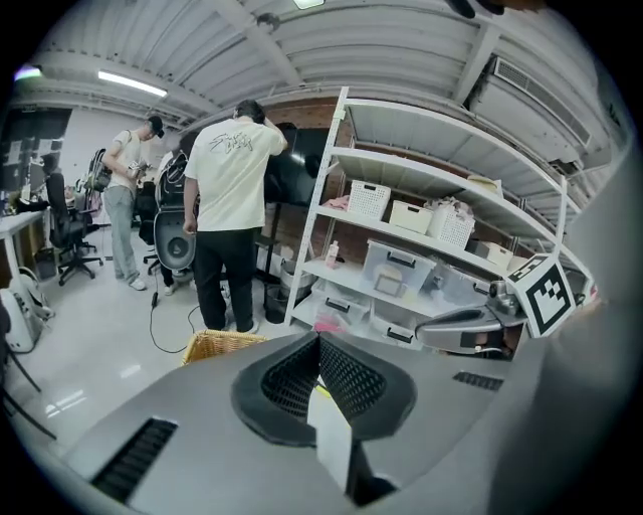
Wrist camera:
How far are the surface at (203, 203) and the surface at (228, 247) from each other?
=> 27.9 centimeters
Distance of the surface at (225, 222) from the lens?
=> 70.4 centimeters
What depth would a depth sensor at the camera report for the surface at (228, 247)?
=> 76.8 centimeters
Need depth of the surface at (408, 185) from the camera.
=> 109.8 centimeters
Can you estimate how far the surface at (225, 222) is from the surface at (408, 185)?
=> 136.4 centimeters
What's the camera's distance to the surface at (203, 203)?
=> 66.4 centimeters
